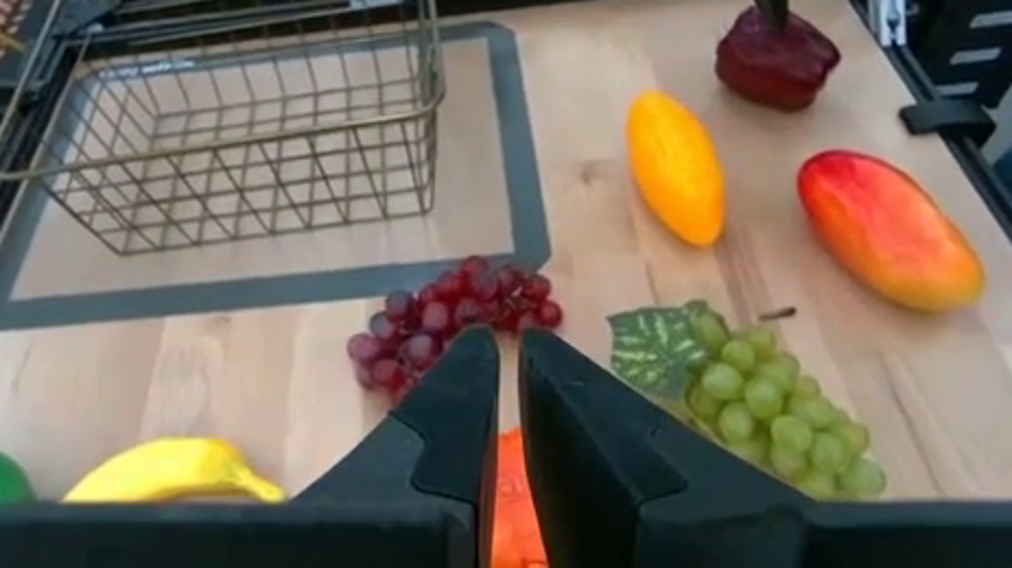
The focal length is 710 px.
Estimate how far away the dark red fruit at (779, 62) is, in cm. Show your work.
Real span ≈ 7.6 cm
Edge pixels: (731, 30), (818, 89)
Span in the image = sqrt((818 - 731)^2 + (89 - 30)^2) = 105 px
Depth = focal length * real span / span in the image = 710 * 7.6 / 105 = 51.4 cm
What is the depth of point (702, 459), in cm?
6.6
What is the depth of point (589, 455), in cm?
7.1
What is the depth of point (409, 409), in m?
0.078
